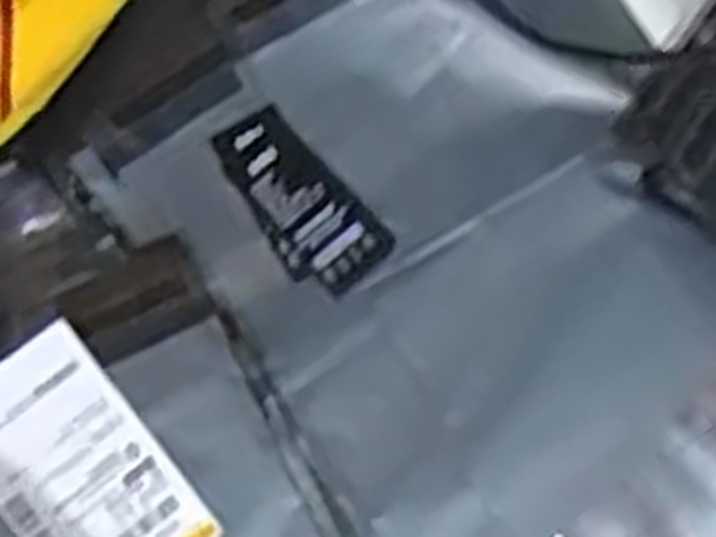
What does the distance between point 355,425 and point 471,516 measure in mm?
72

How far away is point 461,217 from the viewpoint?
0.69 meters

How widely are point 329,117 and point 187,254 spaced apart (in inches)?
4.14

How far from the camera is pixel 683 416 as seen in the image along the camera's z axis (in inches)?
26.30

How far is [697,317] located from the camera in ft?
2.23

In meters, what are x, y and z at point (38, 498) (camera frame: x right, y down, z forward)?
(-0.152, 0.109, 0.631)

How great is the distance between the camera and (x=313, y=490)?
644 millimetres

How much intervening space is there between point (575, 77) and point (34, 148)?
28.7 cm

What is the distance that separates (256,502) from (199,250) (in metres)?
0.13

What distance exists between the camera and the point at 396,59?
2.296 feet

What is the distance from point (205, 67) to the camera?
2.278ft

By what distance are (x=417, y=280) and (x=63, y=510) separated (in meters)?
0.21

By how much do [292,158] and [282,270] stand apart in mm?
59

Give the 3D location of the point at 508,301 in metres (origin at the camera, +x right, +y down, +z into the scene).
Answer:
(0.077, 0.017, 0.682)

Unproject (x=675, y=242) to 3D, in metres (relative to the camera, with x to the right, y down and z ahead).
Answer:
(0.163, -0.013, 0.686)

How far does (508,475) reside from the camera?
664mm

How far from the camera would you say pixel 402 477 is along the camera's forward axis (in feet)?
2.17

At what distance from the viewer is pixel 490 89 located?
27.45 inches
